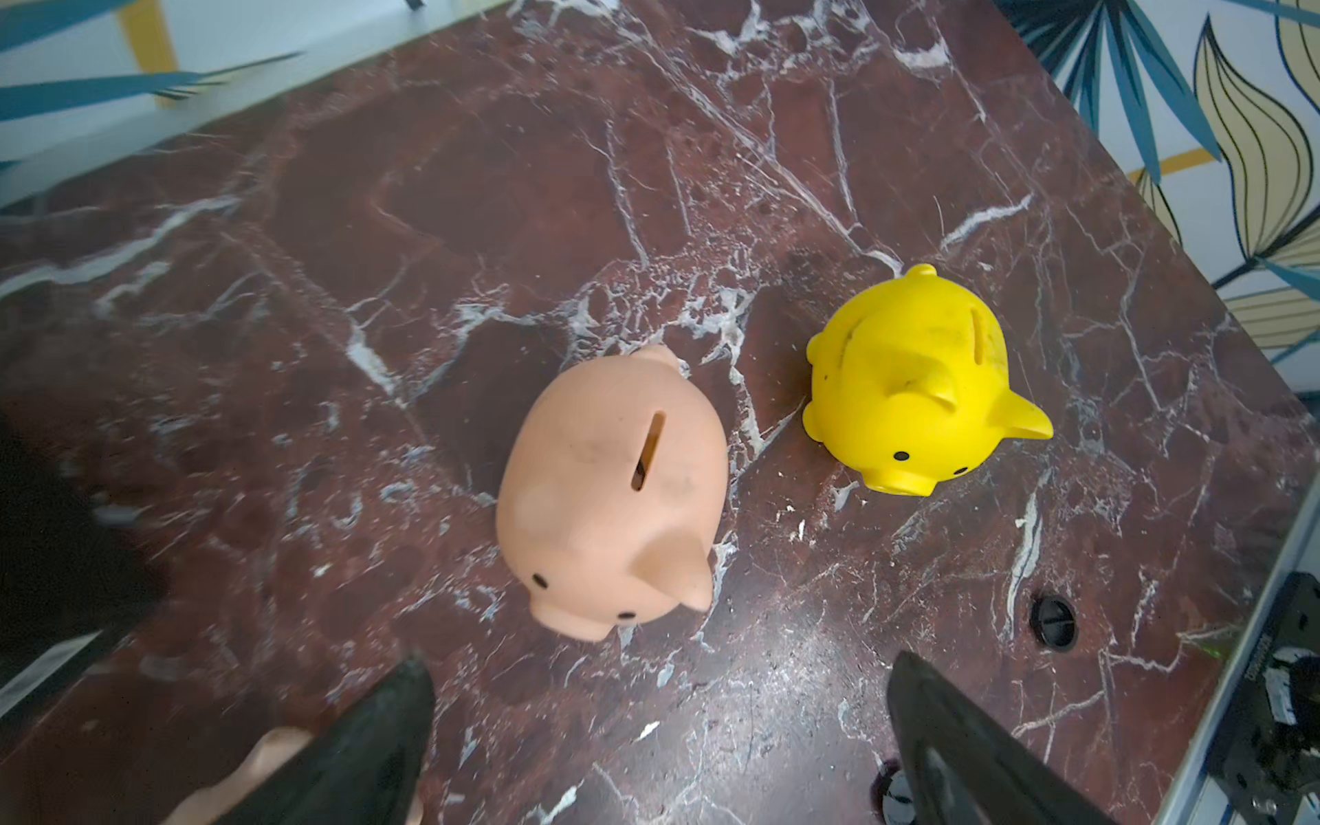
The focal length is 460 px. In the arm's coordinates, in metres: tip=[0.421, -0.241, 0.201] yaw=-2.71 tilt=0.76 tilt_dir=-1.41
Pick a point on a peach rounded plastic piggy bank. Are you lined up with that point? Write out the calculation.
Peach rounded plastic piggy bank: at (616, 476)
Where the gripper would land if it went straight down: (601, 612)
Gap right in the image ≈ 0.002 m
Gap up in the image ≈ 0.047 m
Image right, in the arm's axes = (cos(yaw), sin(yaw)) = (cos(-2.71), sin(-2.71)) = (-0.908, -0.418)
Image up, in the arm's axes = (-sin(yaw), cos(yaw)) = (0.418, -0.908)
Move = gap right * image right + gap up * image up = 0.002 * (-0.908, -0.418) + 0.047 * (0.418, -0.908) = (0.018, -0.044) m
New position = tip + move = (0.421, -0.241) + (0.018, -0.044) = (0.439, -0.285) m
Length of the move = sqrt(0.018^2 + (-0.044)^2) = 0.048 m
Lined up (within 0.02 m)? 0.048 >= 0.02, so no
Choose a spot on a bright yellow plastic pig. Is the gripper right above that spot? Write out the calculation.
Bright yellow plastic pig: at (914, 408)
Where the gripper would land if it went straight down: (601, 612)
Gap right in the image ≈ 0.153 m
Gap up in the image ≈ 0.085 m
Image right, in the arm's axes = (cos(yaw), sin(yaw)) = (cos(-2.71), sin(-2.71)) = (-0.908, -0.418)
Image up, in the arm's axes = (-sin(yaw), cos(yaw)) = (0.418, -0.908)
Move = gap right * image right + gap up * image up = 0.153 * (-0.908, -0.418) + 0.085 * (0.418, -0.908) = (-0.103, -0.141) m
New position = tip + move = (0.421, -0.241) + (-0.103, -0.141) = (0.318, -0.382) m
Length of the move = sqrt((-0.103)^2 + (-0.141)^2) = 0.175 m
Lined up (within 0.02 m)? 0.175 >= 0.02, so no
